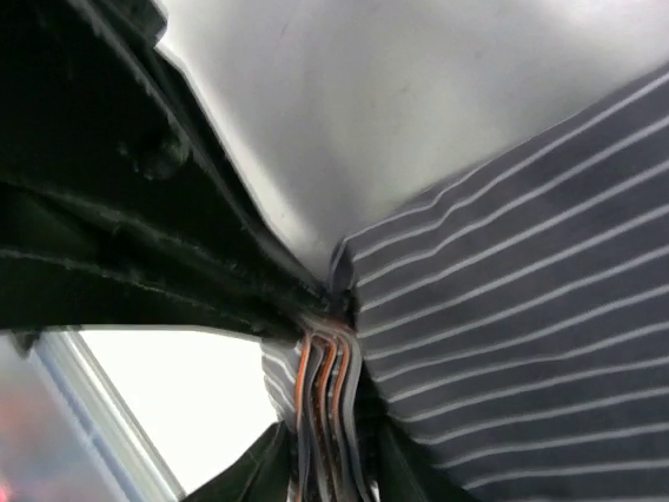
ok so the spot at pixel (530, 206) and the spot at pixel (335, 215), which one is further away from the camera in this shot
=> the spot at pixel (335, 215)
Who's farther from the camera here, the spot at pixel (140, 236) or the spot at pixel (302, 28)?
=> the spot at pixel (302, 28)
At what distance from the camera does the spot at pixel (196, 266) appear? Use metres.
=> 0.091 meters
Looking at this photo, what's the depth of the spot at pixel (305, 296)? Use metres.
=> 0.113 meters
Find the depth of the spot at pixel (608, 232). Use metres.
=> 0.094 meters
